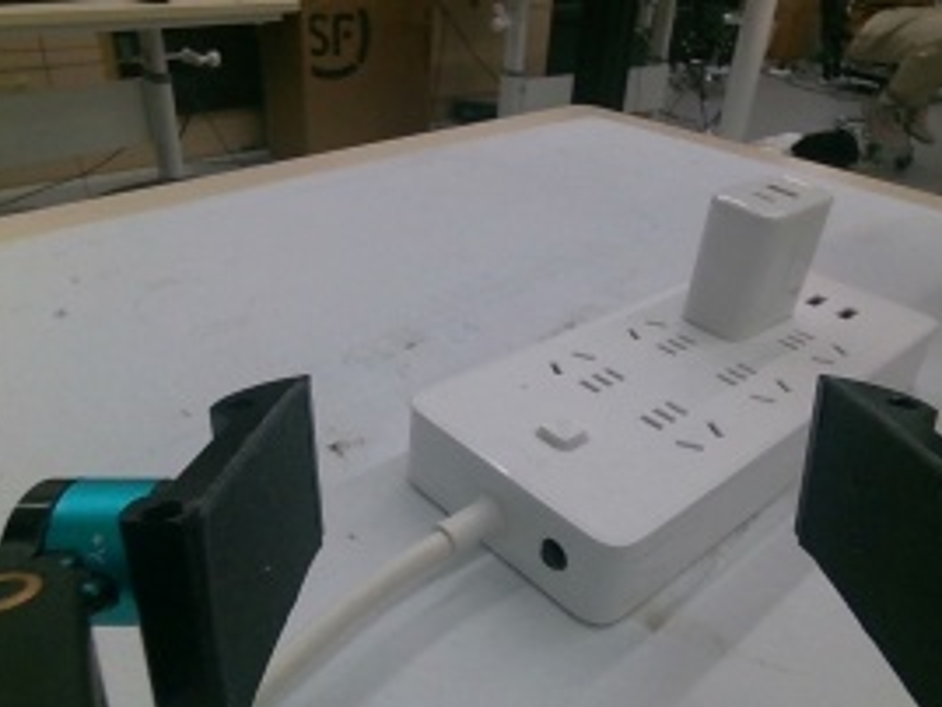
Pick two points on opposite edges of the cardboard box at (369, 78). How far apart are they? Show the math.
Actual size ≈ 56.8 cm
Opposite edges: (264, 78), (428, 78)
Size in the image = 428 - 264 = 164 px
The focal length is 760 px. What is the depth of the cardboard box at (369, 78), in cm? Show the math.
Depth = focal length · actual size / size in the image = 760 · 56.8 / 164 = 263.2 cm
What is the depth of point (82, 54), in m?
1.881
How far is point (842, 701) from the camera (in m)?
0.190
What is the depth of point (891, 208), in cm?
53.5
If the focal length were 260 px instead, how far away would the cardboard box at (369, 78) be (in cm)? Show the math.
Depth = focal length · actual size / size in the image = 260 · 56.8 / 164 = 90.0 cm
